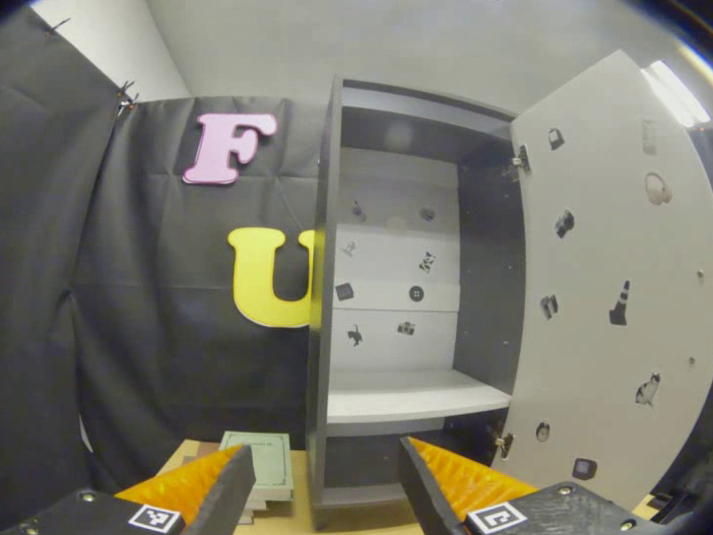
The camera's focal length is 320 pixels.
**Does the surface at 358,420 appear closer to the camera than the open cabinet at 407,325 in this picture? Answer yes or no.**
yes

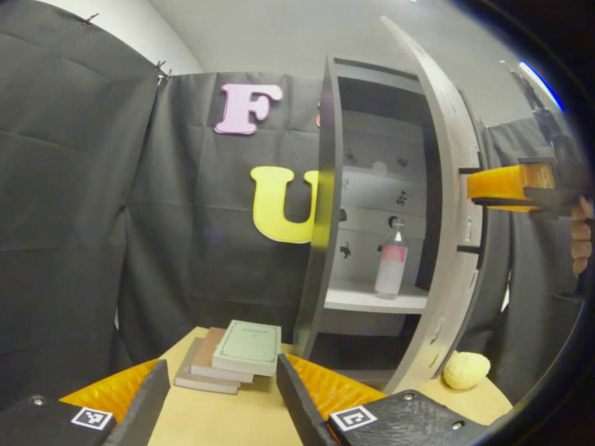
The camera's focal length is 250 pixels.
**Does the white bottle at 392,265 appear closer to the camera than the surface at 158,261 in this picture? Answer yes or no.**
yes

